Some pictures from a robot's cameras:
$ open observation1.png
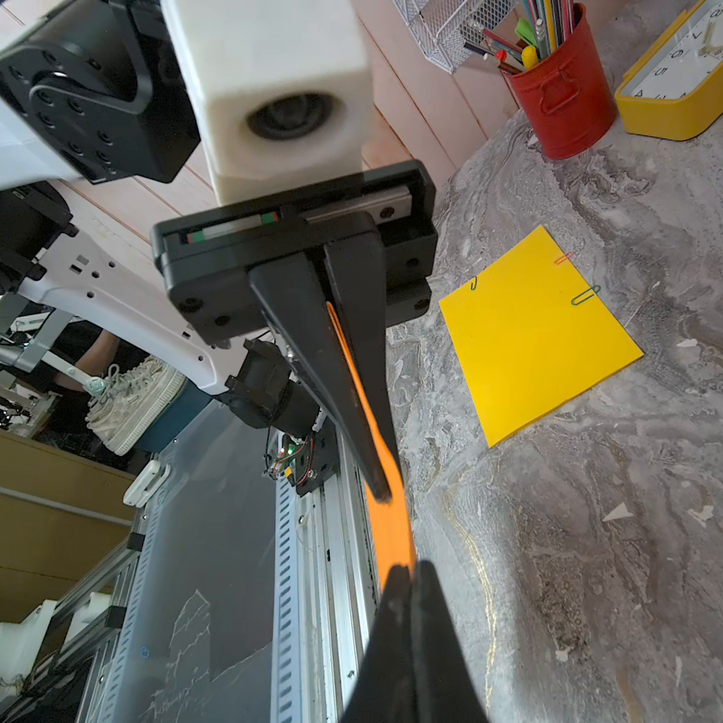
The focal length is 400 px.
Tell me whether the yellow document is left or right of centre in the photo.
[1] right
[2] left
[1] right
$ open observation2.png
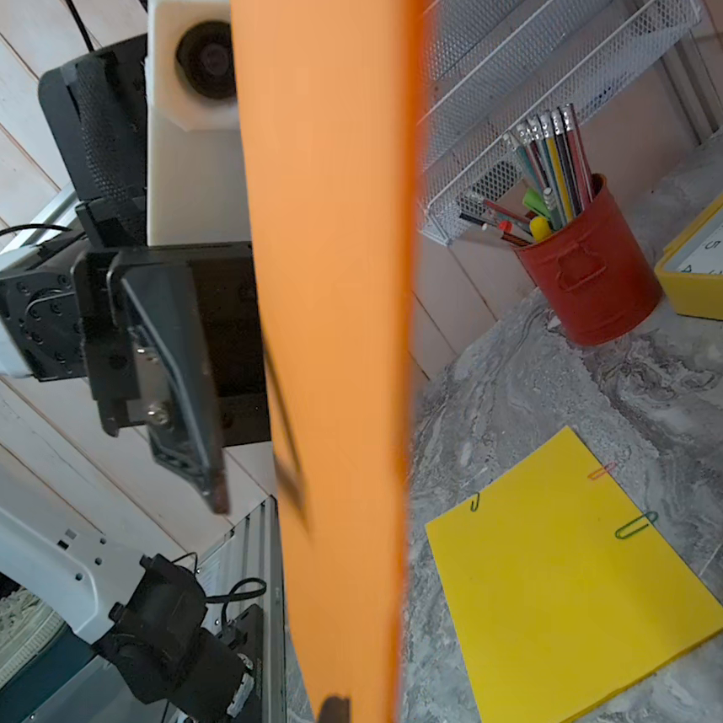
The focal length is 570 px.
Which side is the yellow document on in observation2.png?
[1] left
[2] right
[2] right
